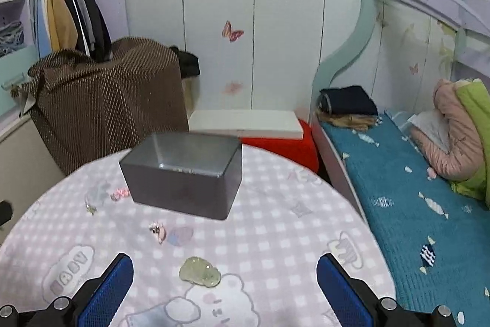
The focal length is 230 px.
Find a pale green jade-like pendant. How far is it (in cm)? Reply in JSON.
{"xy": [199, 272], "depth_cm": 22.3}
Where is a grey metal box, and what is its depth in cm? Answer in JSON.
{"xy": [183, 174], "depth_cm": 25.2}
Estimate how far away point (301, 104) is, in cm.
131.4
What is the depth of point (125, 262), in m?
0.102
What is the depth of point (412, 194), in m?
0.683
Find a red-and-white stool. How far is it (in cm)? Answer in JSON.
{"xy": [262, 132], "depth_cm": 114.9}
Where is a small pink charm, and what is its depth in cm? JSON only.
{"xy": [159, 231], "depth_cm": 26.8}
